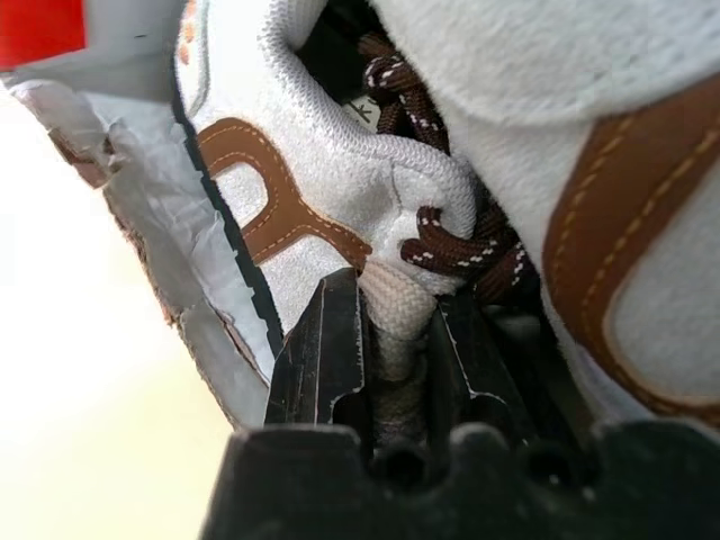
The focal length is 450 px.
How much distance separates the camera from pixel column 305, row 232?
0.098 m
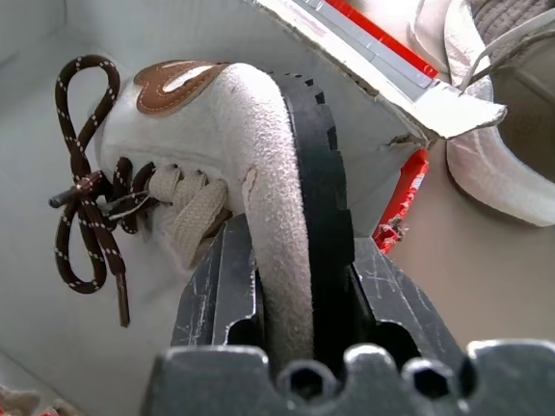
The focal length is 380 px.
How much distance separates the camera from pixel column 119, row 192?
0.133 m
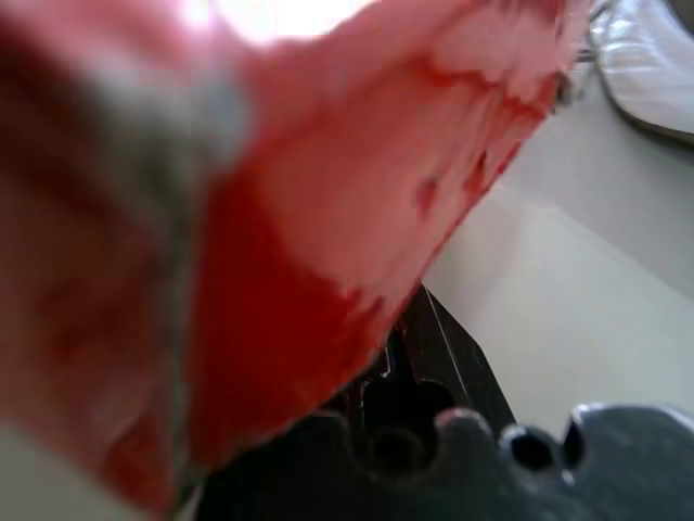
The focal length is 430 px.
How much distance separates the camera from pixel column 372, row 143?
0.059 m
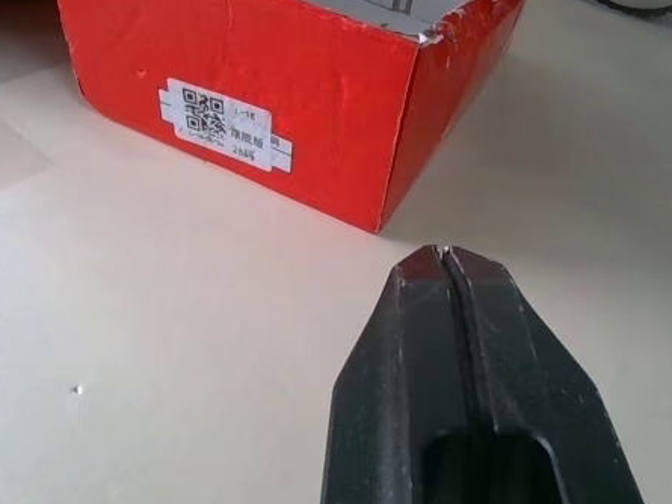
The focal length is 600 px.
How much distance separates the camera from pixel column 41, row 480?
0.165 m
